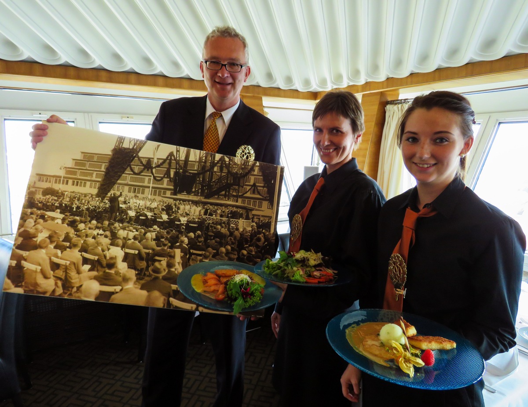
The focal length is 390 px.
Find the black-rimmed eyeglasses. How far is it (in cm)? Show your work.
Position in the image: (227, 66)
Opposite edges: (201, 61), (246, 66)
Size in pixels = √((246 - 201)² + (66 - 61)²) = 45 px
True size ≈ 14.9 cm
Depth = focal length · true size / size in pixels = 390 · 14.9 / 45 = 129.1 cm
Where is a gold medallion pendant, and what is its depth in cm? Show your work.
Position in the image: (397, 274)
Opposite edges: (395, 253), (397, 300)
Size in pixels = √((397 - 395)² + (300 - 253)²) = 47 px
True size ≈ 12.4 cm
Depth = focal length · true size / size in pixels = 390 · 12.4 / 47 = 102.9 cm
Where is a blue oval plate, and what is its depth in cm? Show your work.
Position in the image: (424, 377)
Opposite edges: (326, 328), (482, 372)
Size in pixels = √((482 - 326)² + (372 - 328)²) = 162 px
True size ≈ 32.7 cm
Depth = focal length · true size / size in pixels = 390 · 32.7 / 162 = 78.7 cm
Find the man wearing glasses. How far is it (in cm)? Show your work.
Position in the image: (222, 101)
Opposite edges: (216, 28), (223, 154)
Size in pixels = √((223 - 216)² + (154 - 28)²) = 126 px
True size ≈ 44.0 cm
Depth = focal length · true size / size in pixels = 390 · 44.0 / 126 = 136.2 cm
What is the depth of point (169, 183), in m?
1.110
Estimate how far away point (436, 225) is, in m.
0.982
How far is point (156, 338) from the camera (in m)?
1.336
